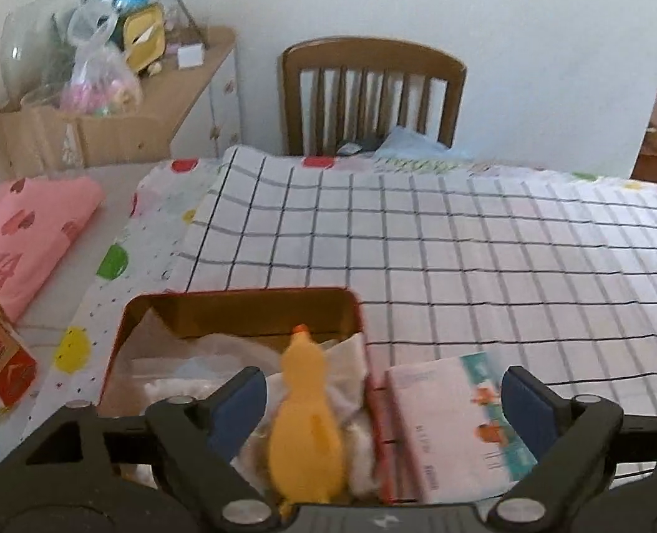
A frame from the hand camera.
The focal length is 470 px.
Q1. Would you say the flat tissue pack at (x=452, y=421) lies more than 20 centimetres from where the camera is? Write 1 for yes and 0 for no.
A1. 1

Q2. Please compare the wooden chair at (x=370, y=96) and the red tin box at (x=239, y=300) and say which is nearer to the camera.
A2. The red tin box

Q3. The cluttered cabinet at (x=109, y=96) is how far from the camera? No need to be exact. Write numbers in words.
A3. Sixty-seven centimetres

Q4. What's the distance from my viewpoint to the spot at (x=270, y=30)? No need to be exact. Write numbers in words.
A4. One hundred nine centimetres

